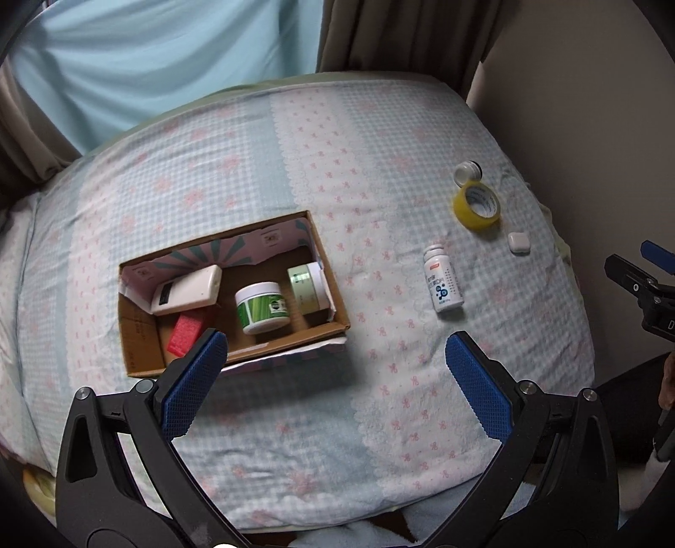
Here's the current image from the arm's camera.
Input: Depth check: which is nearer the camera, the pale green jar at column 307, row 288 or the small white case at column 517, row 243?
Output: The pale green jar sits closer.
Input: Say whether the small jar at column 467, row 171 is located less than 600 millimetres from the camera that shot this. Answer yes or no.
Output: yes
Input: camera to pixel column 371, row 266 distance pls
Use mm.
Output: I'd estimate 429 millimetres.
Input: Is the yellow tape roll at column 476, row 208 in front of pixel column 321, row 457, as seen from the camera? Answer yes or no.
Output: no
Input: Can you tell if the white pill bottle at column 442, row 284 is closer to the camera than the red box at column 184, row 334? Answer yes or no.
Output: no
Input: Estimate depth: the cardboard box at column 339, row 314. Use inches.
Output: It's 12.2 inches away.
